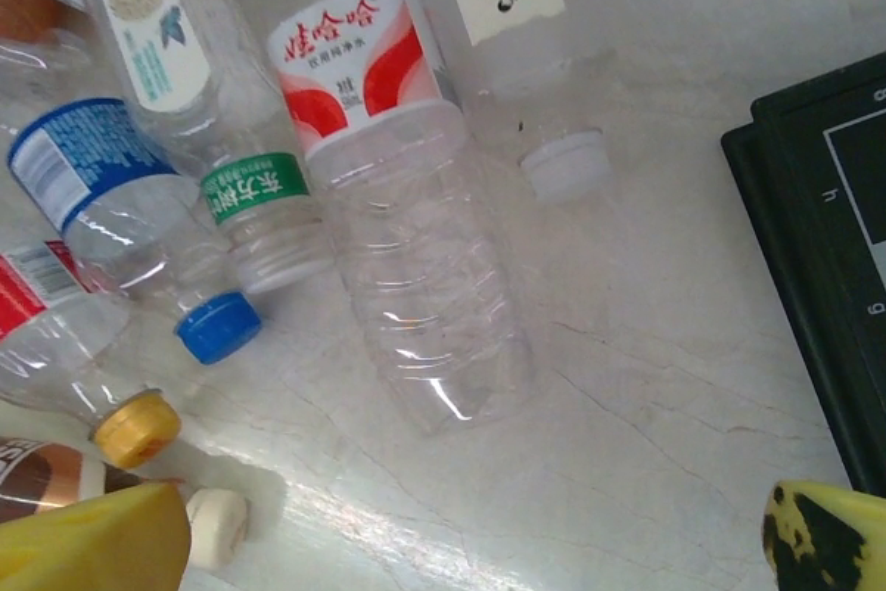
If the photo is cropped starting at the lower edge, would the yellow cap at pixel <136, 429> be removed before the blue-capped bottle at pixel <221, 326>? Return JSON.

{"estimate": "yes"}

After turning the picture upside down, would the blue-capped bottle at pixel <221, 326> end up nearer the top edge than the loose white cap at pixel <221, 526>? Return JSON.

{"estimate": "no"}

